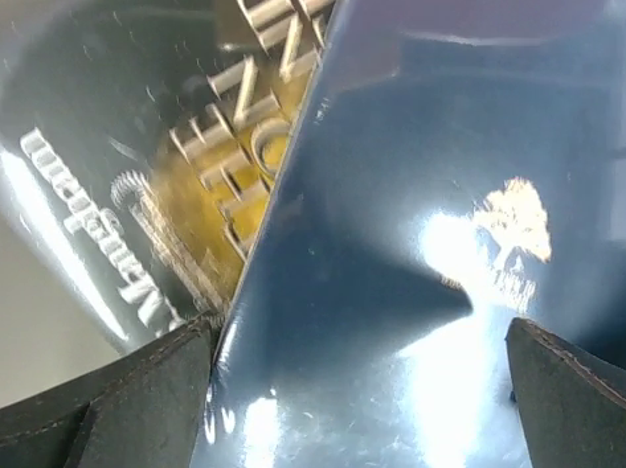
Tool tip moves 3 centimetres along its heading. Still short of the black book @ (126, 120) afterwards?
Yes
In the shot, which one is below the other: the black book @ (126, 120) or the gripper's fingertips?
The gripper's fingertips
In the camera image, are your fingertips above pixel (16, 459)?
Yes
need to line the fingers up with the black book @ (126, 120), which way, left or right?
Left
